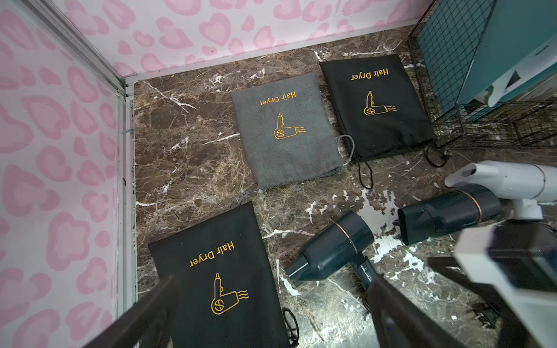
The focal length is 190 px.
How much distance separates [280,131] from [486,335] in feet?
1.678

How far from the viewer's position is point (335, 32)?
543mm

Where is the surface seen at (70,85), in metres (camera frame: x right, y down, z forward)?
(-0.414, -0.169, 0.399)

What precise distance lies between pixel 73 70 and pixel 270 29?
448 millimetres

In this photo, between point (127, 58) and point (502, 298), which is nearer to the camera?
point (502, 298)

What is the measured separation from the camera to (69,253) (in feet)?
1.114

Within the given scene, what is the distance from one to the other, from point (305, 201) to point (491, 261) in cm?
28.4

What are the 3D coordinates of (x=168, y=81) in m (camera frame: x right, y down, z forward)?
(-0.262, -0.219, 0.496)

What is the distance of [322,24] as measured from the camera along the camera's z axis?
51.8 centimetres

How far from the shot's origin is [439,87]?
43.4 centimetres

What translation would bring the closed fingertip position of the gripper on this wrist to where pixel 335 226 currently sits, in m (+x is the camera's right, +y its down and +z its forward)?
(0.111, 0.036, 0.246)

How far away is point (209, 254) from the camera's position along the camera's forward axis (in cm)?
37.5

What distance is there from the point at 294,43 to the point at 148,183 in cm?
50.1

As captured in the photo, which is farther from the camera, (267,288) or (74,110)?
(74,110)

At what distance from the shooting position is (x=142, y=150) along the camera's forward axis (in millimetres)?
444

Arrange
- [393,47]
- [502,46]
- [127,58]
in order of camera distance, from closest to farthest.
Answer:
[502,46] < [127,58] < [393,47]

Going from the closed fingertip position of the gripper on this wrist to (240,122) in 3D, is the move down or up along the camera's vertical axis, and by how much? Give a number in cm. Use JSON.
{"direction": "up", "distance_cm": 16.1}

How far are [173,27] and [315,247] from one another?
0.533 meters

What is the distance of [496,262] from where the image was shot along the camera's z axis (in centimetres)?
13.3

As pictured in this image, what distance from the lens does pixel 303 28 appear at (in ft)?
1.696

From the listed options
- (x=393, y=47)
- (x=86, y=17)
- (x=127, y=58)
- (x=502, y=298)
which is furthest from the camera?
(x=393, y=47)

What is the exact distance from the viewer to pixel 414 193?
408 mm

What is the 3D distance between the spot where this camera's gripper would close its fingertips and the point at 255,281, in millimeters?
300

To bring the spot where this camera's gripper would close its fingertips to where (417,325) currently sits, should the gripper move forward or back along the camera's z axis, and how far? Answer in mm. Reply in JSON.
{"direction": "back", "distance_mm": 30}

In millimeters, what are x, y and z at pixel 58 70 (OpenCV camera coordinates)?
(-415, -187, 378)

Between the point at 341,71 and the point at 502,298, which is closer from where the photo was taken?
the point at 502,298

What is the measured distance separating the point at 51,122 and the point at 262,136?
38.5 cm
